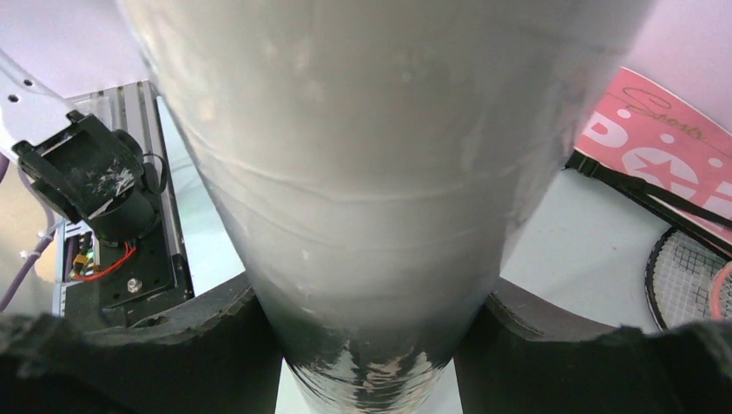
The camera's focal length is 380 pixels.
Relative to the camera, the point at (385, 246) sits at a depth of 0.062 meters.
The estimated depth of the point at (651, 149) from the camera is 0.508 meters.
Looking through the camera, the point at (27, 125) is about 0.309 meters away.
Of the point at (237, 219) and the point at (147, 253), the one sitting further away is the point at (147, 253).
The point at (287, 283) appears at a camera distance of 0.074 meters.
